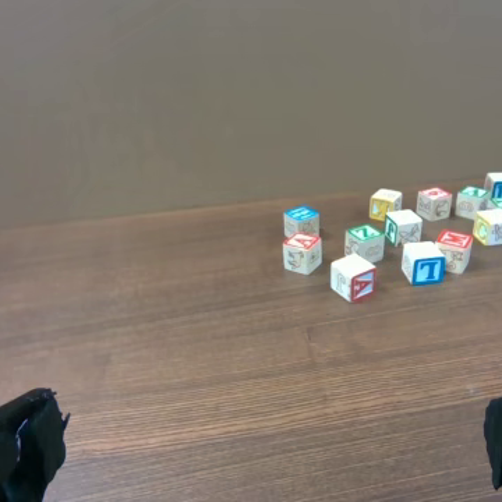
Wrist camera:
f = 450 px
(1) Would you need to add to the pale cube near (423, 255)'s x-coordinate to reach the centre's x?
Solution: No
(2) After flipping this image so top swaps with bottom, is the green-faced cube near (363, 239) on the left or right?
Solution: Right
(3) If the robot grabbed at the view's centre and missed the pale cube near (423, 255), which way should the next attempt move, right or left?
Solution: Right
